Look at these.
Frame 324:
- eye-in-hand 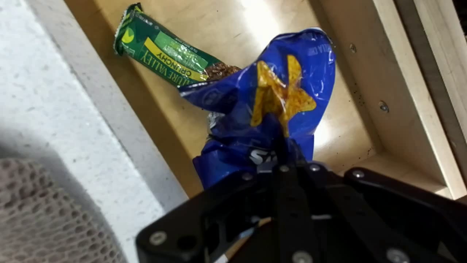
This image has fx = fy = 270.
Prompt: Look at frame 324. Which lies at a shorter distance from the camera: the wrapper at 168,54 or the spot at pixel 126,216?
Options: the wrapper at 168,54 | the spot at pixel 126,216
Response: the spot at pixel 126,216

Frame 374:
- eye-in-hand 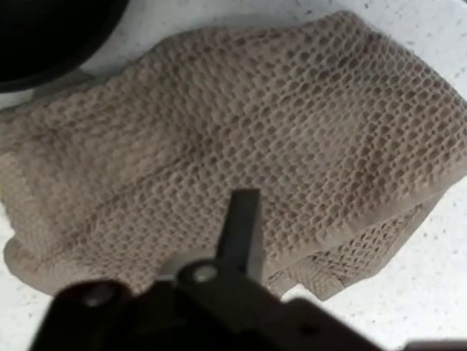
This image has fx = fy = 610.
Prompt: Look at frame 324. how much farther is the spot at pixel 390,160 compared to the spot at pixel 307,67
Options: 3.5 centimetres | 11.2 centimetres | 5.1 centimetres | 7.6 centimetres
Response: 11.2 centimetres

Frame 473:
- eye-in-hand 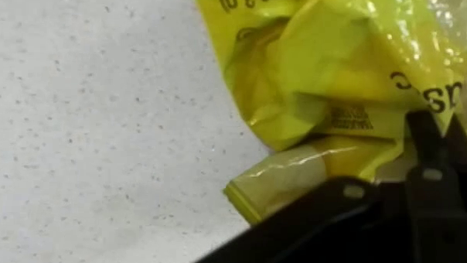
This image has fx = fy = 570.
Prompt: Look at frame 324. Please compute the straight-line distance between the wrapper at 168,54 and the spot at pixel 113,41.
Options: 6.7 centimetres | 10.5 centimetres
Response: 6.7 centimetres

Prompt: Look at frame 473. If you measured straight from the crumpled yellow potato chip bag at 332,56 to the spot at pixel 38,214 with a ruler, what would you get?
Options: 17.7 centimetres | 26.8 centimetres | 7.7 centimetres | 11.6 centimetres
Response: 26.8 centimetres

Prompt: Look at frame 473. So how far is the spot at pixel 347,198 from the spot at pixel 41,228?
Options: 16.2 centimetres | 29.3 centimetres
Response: 29.3 centimetres

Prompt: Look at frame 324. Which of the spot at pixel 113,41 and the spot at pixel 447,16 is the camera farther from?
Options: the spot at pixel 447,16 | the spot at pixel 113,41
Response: the spot at pixel 113,41

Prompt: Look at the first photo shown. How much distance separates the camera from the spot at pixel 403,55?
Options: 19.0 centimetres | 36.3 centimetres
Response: 19.0 centimetres

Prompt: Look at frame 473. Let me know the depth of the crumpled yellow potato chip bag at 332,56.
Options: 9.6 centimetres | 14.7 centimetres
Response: 14.7 centimetres

